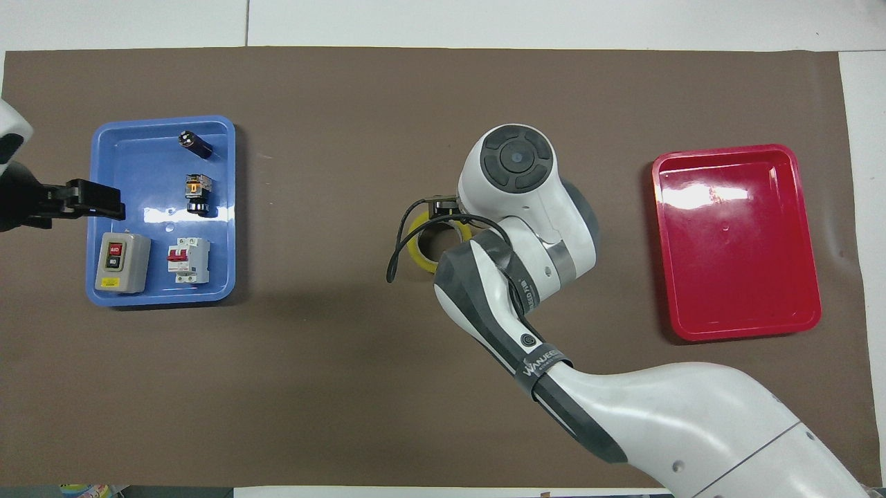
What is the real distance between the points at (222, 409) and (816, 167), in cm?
114.8
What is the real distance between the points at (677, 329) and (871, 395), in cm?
35.1
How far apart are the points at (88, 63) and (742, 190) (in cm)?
125.3
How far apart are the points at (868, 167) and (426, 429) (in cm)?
93.7
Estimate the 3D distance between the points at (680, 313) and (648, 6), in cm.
58.8
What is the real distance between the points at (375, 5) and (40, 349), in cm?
87.5
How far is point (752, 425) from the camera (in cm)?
34.1
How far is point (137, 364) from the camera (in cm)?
83.8
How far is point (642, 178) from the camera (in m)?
0.87
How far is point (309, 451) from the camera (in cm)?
81.7
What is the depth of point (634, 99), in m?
0.89
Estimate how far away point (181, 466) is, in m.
0.81
